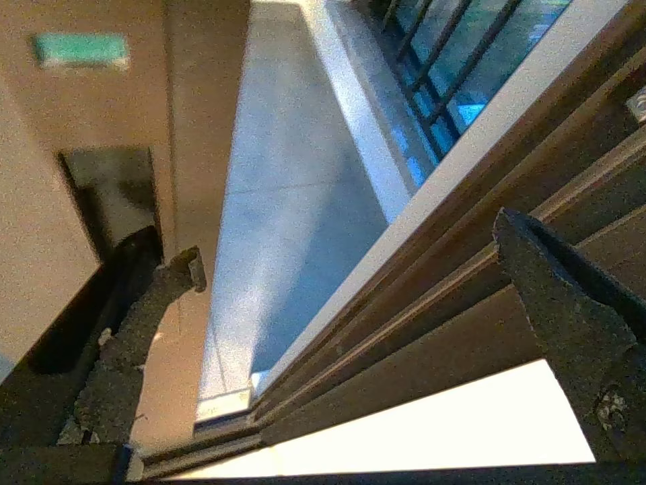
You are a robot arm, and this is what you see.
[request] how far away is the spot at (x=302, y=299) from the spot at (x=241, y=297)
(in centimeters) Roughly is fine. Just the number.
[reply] 19
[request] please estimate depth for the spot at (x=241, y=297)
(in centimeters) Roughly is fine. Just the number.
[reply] 127
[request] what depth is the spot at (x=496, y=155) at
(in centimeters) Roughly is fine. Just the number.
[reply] 25
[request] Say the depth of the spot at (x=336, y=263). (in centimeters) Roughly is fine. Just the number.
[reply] 141
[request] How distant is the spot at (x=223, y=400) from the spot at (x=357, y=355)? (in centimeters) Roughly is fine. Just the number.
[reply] 76
